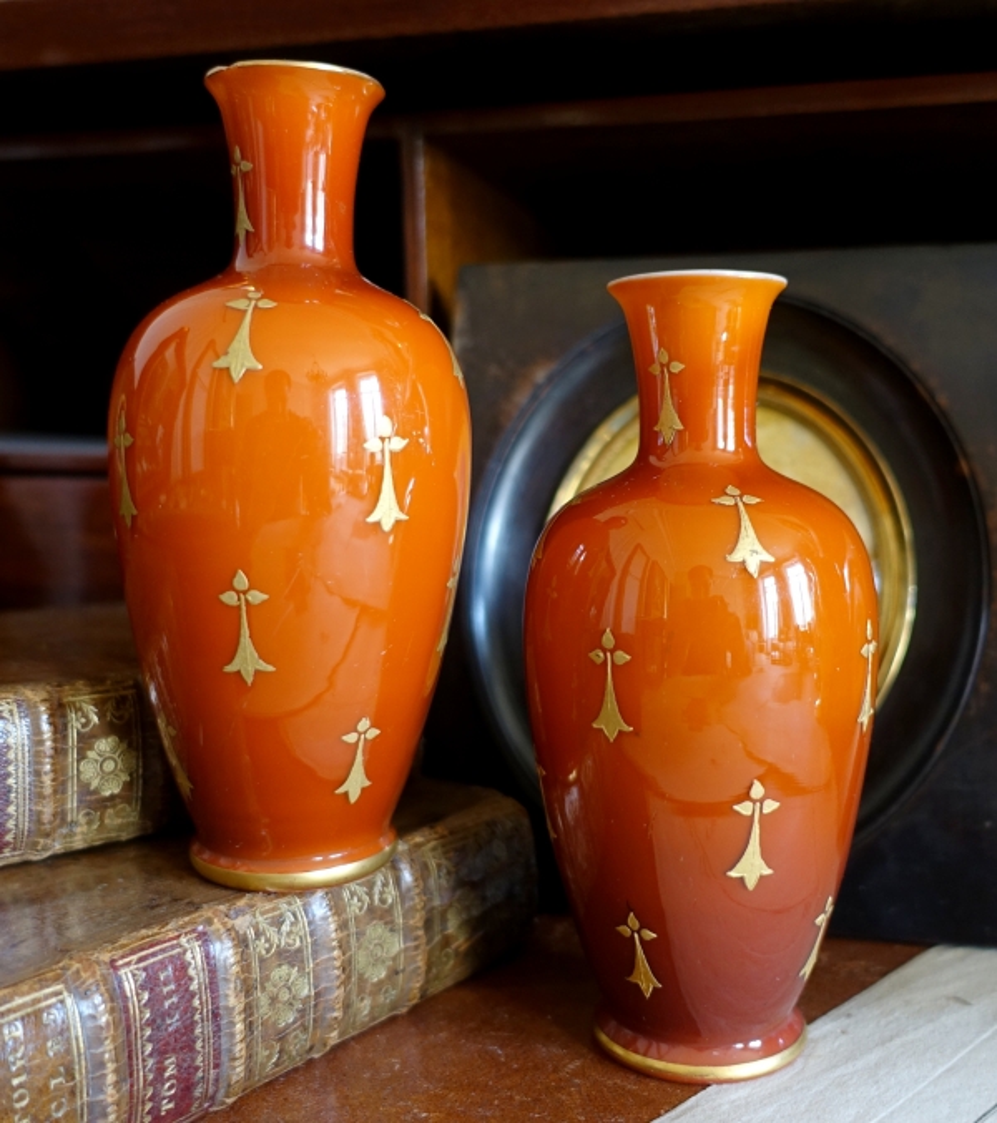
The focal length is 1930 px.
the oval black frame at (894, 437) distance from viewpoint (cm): 58
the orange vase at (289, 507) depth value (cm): 48
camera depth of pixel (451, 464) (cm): 51
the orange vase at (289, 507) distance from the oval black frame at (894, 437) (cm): 20
